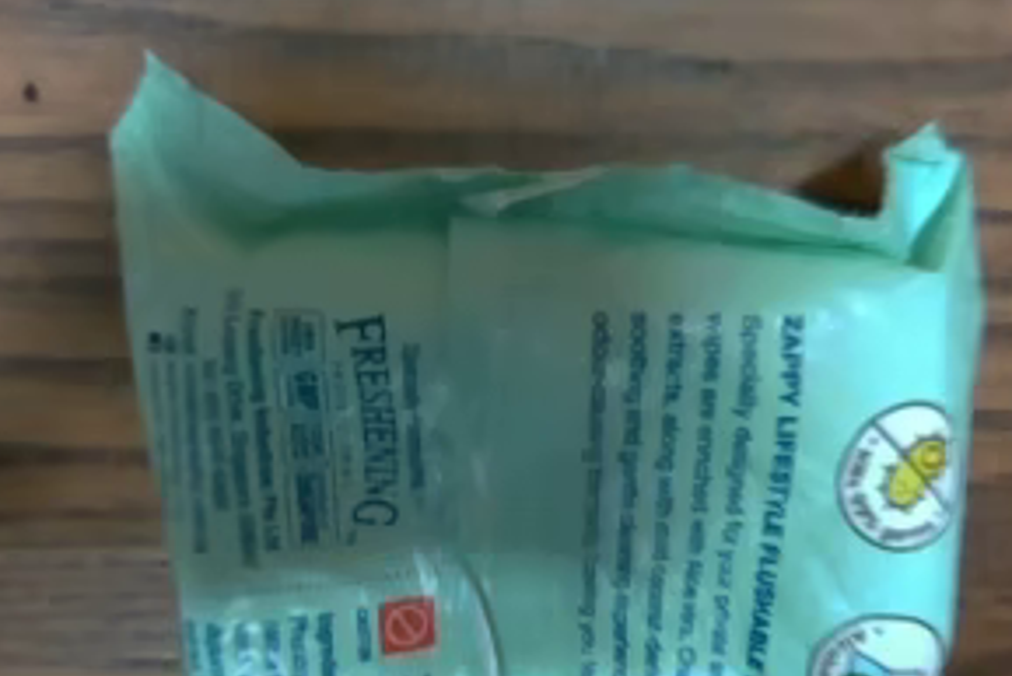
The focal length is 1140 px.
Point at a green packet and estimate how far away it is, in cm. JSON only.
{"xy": [555, 404], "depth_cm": 9.7}
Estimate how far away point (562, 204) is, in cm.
9.5
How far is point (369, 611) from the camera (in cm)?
10.2
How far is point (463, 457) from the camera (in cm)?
9.9
